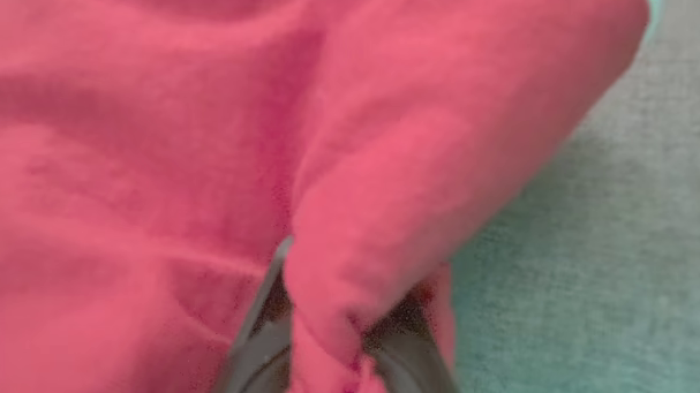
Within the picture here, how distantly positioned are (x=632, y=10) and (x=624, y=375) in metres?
0.055

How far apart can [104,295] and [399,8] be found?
6.5 cm

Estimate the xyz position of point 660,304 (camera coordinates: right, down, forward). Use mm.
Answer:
(50, 18, 93)

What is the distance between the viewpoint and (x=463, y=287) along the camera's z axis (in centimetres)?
10.2

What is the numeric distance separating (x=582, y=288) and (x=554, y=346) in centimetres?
1.2

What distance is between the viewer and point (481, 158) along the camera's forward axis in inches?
3.05

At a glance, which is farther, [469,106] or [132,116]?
[132,116]

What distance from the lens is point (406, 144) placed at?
0.079m

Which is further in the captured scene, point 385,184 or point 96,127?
point 96,127

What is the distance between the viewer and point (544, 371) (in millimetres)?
90

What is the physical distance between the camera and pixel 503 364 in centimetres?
9.2

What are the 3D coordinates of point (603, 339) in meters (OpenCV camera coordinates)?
(0.040, 0.023, 0.092)

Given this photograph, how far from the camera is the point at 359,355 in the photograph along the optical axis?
70mm

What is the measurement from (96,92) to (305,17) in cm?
4.0

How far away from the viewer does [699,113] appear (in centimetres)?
11.5

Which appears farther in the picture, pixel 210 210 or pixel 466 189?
pixel 210 210

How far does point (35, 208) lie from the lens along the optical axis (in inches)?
3.62

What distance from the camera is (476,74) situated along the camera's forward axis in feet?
0.263

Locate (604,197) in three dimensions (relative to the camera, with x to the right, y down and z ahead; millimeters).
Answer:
(47, 0, 107)

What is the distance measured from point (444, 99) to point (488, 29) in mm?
13
